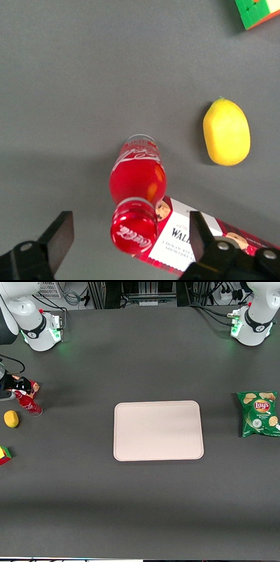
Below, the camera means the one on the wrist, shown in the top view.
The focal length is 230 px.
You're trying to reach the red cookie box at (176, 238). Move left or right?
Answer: Right.
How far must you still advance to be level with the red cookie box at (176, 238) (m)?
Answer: Roughly 0.128 m.
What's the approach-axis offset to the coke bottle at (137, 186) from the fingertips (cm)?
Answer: Roughly 2.0 cm.
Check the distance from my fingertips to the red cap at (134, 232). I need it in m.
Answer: Roughly 0.022 m.
